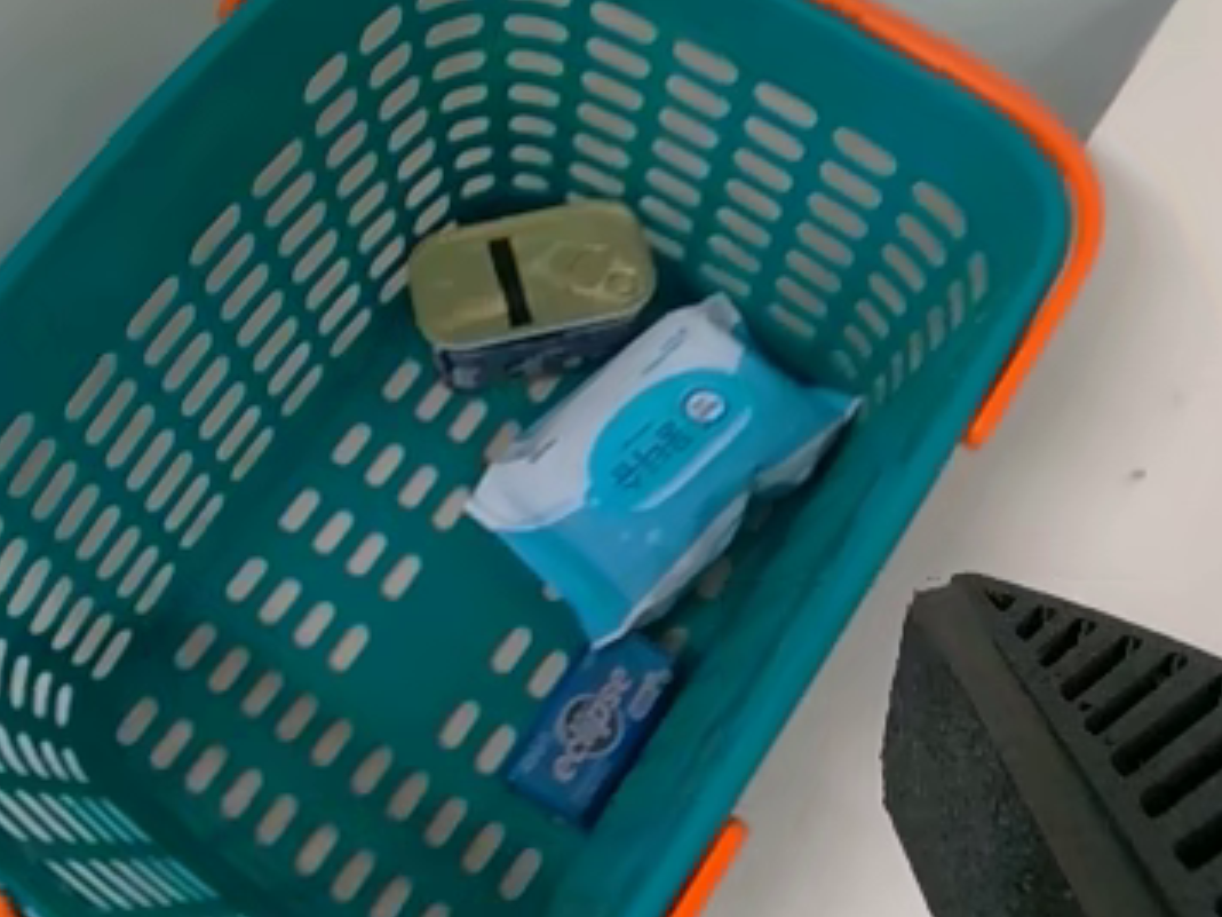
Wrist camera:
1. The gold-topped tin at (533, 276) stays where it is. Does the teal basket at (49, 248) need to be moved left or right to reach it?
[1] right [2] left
[1]
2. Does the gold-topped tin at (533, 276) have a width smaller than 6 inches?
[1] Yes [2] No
[1]
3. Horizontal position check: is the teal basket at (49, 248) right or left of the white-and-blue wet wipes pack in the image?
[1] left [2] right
[1]
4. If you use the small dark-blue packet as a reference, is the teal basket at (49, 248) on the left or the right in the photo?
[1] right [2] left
[2]
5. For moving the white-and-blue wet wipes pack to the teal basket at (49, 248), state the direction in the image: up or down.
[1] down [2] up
[2]
